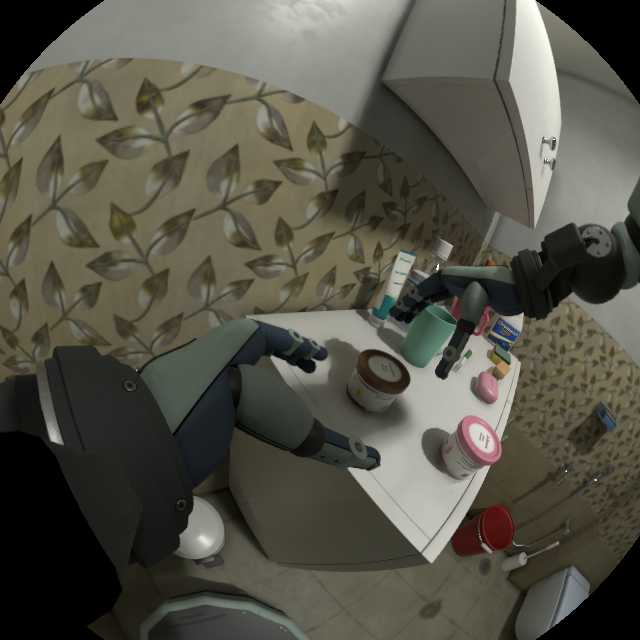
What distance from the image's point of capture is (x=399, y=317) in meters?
0.267

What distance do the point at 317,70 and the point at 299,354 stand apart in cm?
34.5

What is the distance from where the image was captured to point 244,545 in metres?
0.568

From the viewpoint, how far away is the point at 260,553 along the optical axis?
557mm

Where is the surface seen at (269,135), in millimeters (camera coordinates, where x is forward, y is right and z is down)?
(213, -61, -221)

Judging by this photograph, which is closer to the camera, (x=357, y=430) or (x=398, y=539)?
(x=398, y=539)

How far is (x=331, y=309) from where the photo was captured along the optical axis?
1.535ft

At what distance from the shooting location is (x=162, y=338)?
28.8 centimetres

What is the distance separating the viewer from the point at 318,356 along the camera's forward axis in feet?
0.567

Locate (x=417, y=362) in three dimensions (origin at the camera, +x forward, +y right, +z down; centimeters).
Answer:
(37.9, 17.1, 7.5)

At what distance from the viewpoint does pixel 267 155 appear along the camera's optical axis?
0.752ft

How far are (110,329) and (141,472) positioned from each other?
1.059ft

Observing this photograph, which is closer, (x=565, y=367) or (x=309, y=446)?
(x=309, y=446)

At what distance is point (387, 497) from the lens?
0.168 meters

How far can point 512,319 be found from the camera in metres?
0.601

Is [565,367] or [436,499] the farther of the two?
[565,367]

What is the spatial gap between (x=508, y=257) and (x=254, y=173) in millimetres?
1055

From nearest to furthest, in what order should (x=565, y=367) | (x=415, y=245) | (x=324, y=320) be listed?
(x=324, y=320) < (x=415, y=245) < (x=565, y=367)

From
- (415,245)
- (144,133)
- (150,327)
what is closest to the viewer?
(144,133)

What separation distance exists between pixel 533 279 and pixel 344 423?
23.2 centimetres

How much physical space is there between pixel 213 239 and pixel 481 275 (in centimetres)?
29.9

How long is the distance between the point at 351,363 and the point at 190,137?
1.187ft

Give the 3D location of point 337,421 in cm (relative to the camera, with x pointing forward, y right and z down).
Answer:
(23.7, 1.9, 11.1)
